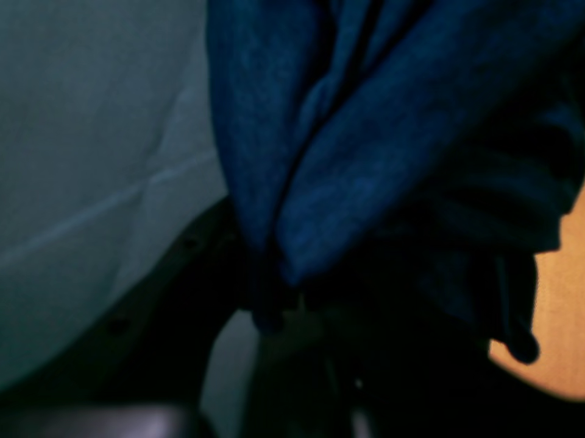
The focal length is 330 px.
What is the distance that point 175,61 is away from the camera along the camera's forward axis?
0.125 meters

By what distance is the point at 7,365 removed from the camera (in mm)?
99

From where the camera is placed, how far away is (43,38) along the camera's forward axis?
0.114 metres

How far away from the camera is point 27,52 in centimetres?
11.2

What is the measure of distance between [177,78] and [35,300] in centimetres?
9.2

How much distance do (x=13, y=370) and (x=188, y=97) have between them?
0.109 metres

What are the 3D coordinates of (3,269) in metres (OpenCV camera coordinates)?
(-0.093, 0.016, 0.101)

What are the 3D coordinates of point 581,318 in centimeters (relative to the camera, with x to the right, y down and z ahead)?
(108.1, 37.3, 126.3)

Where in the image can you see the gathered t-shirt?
[370, 152]

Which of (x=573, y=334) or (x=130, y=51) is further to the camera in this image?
(x=573, y=334)

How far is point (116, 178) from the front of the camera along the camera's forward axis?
114 mm

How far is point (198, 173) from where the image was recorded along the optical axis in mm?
123

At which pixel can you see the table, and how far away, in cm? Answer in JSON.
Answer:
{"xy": [35, 152], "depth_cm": 10.8}

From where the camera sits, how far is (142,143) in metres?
0.118

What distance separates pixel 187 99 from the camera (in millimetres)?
125

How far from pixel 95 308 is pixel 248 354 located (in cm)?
5.4
